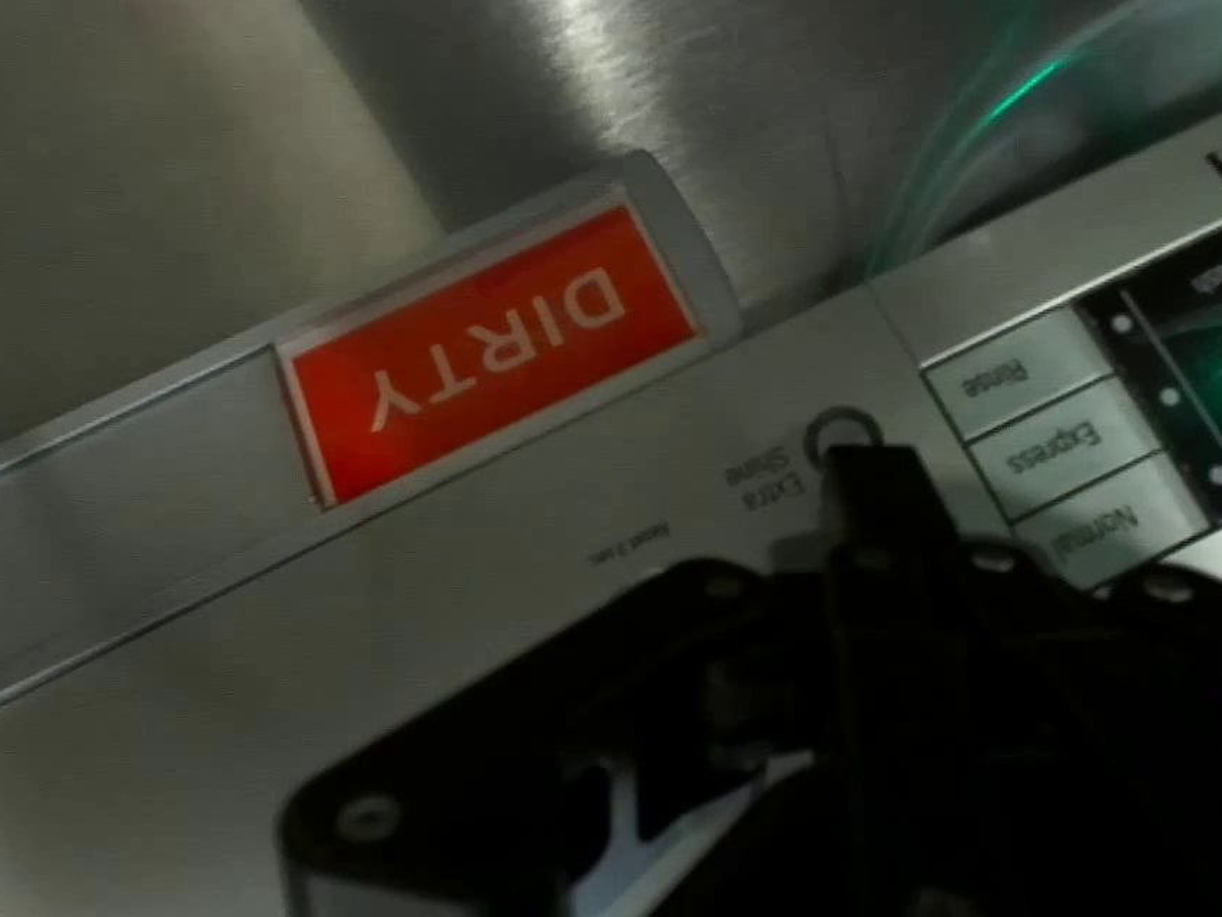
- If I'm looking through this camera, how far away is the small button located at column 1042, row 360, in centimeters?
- 18.1cm
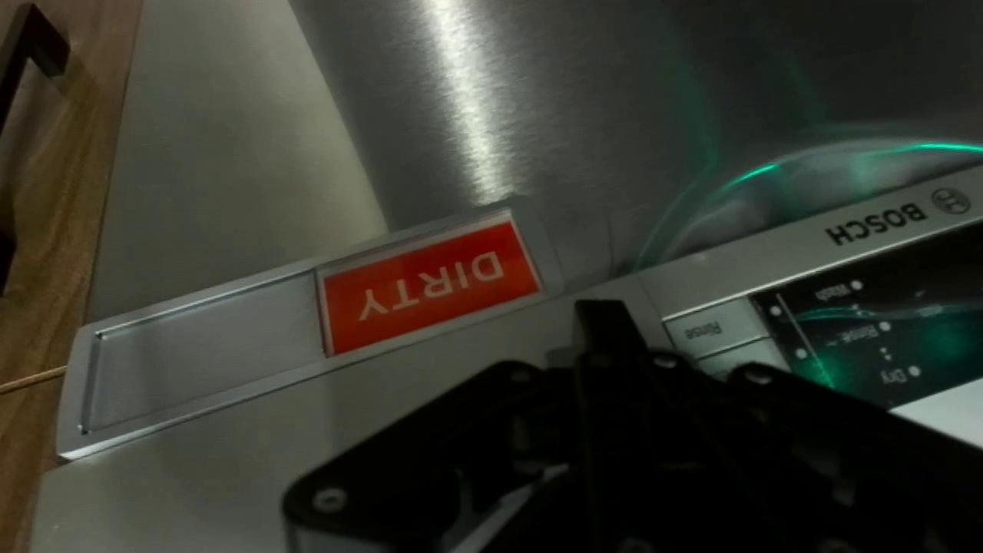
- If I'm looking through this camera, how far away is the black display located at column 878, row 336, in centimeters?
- 17.2cm
